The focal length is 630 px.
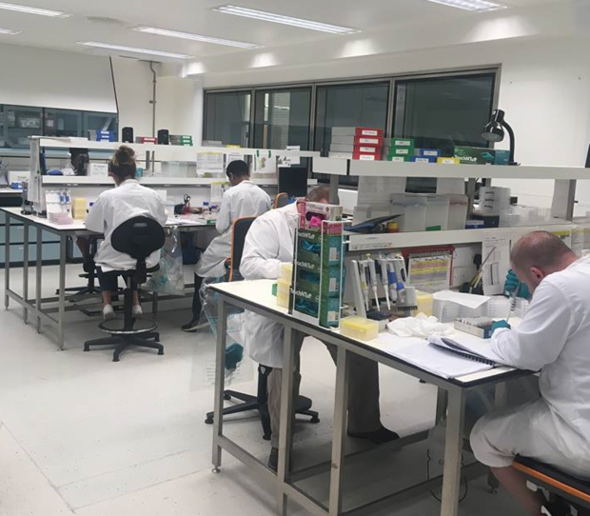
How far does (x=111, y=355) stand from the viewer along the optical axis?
3.91m

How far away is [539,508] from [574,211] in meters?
1.83

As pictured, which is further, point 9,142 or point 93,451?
point 9,142

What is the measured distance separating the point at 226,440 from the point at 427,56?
421 cm

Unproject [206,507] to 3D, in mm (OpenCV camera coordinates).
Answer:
(-322, 913, 2318)

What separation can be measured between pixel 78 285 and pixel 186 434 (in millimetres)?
3135

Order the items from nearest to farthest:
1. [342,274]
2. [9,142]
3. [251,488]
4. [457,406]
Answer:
[457,406] → [342,274] → [251,488] → [9,142]

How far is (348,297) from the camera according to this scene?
2.24 m

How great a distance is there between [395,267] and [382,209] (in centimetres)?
29

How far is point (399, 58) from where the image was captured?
589cm

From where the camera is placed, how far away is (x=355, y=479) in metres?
2.58

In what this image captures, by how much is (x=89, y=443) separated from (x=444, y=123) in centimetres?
436

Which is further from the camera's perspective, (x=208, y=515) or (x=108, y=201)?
(x=108, y=201)

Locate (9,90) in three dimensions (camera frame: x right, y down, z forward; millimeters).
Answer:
(-3293, -1923, 7301)

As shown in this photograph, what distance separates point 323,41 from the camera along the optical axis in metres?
6.34

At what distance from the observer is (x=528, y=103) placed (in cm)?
489

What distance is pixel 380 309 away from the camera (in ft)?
7.23

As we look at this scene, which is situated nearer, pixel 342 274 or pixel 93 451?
pixel 342 274

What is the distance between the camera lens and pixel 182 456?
8.82ft

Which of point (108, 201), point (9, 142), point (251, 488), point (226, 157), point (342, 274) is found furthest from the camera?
point (9, 142)

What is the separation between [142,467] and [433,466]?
48.0 inches

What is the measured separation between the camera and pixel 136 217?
3768mm

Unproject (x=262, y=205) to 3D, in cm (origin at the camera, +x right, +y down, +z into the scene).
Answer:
(-23, -37, 450)
